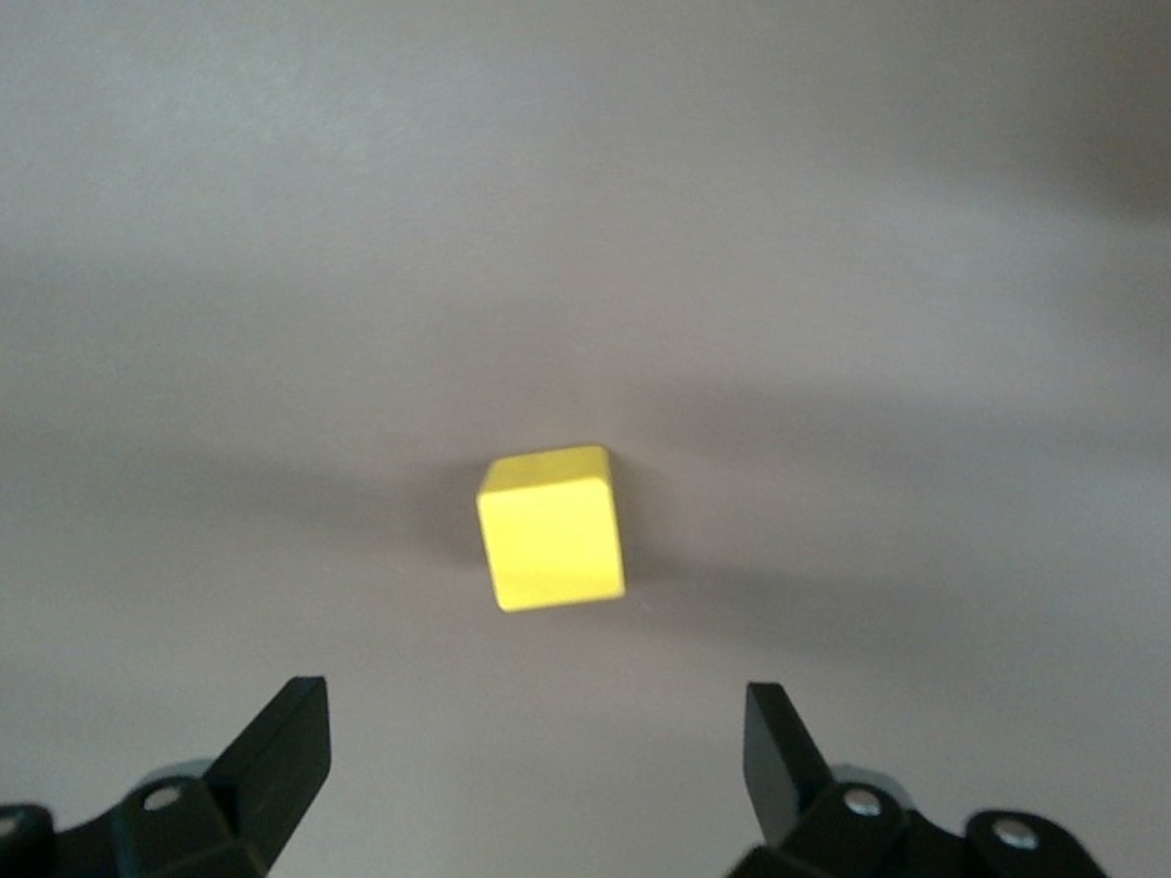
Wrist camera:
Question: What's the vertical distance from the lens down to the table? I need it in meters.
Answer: Approximately 0.297 meters.

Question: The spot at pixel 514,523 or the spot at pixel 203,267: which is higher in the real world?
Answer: The spot at pixel 514,523.

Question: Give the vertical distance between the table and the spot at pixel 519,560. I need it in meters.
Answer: Approximately 0.047 meters.

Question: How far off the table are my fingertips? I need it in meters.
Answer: Approximately 0.155 meters.

